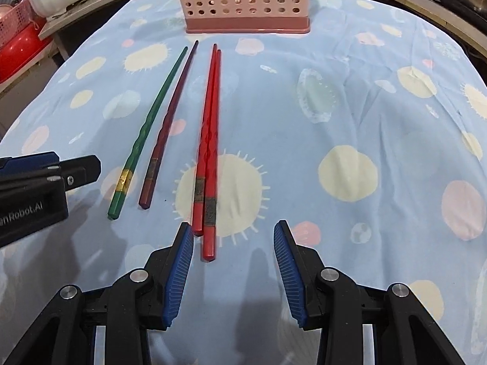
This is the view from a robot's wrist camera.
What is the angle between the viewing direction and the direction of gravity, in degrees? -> Around 31°.
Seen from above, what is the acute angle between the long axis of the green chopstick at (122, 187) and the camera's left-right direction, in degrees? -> Around 69°.
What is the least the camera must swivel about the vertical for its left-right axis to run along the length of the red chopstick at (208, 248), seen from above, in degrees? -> Around 89°.
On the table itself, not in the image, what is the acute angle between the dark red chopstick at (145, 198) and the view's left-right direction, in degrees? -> Around 77°.
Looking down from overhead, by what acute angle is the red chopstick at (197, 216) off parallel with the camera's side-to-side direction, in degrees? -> Around 89°.
